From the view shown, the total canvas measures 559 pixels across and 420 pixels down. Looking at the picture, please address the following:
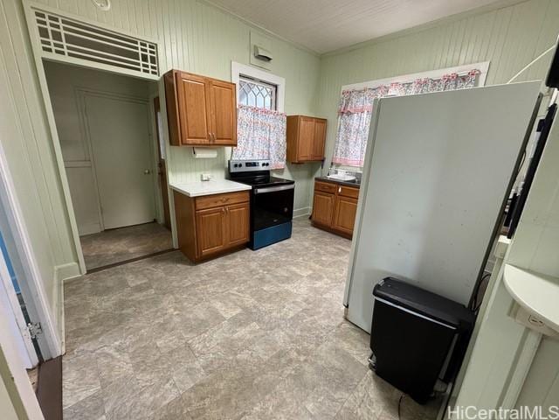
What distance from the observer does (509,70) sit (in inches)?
103

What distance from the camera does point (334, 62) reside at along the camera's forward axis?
13.5 ft

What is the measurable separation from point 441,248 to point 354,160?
2.90 m

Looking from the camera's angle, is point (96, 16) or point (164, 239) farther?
point (164, 239)

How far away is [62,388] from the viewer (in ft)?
4.48

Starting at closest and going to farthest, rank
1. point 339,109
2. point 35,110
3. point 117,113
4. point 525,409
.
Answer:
point 525,409 < point 35,110 < point 117,113 < point 339,109

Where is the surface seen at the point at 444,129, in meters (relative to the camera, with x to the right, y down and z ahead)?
(0.93, -0.45, 1.30)

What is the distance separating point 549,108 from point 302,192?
3838 millimetres

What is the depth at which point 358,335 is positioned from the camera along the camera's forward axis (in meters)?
1.85

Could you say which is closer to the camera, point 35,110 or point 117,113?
point 35,110

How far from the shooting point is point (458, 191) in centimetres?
129

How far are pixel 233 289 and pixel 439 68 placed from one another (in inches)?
149

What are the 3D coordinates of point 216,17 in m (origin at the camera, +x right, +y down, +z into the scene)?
(-0.79, -2.41, 2.91)

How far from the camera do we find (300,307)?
2.14 m

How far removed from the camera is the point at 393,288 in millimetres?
1442

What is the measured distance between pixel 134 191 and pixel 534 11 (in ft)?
18.2

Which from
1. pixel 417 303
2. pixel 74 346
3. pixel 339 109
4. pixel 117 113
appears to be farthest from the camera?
pixel 339 109

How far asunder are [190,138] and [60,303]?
196 centimetres

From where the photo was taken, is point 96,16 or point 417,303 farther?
point 96,16

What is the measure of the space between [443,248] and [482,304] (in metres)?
0.33

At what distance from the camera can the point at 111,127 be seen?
3443mm

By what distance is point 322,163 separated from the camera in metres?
4.61

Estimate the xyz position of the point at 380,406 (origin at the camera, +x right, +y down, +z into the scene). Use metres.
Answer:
(0.58, 1.14, 1.34)
